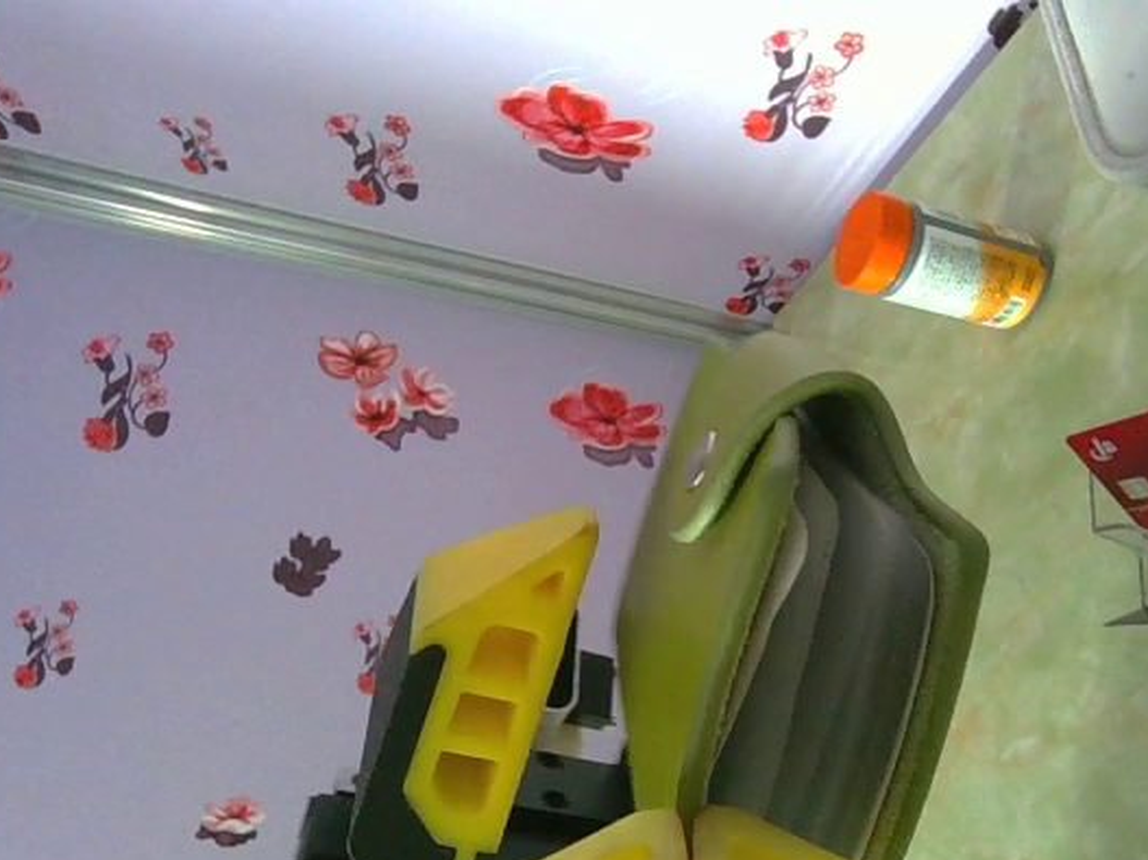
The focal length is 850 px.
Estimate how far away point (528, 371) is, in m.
0.84
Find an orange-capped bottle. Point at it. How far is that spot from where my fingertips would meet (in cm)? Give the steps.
Where the fingertips would meet: at (690, 855), depth ~ 9.3 cm
Orange-capped bottle: at (942, 258), depth ~ 44.7 cm
Forward = object depth - fingertip depth = 44.7 - 9.3 = 35.4 cm
Right of the fingertips ~ 14.0 cm
Down from the fingertips ~ -17.7 cm
Distance = sqrt(forward**2 + right**2 + down**2) = sqrt(35.4**2 + 14.0**2 + (-17.7)**2) = 42.0 cm
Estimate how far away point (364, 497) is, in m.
0.76
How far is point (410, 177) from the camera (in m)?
0.73
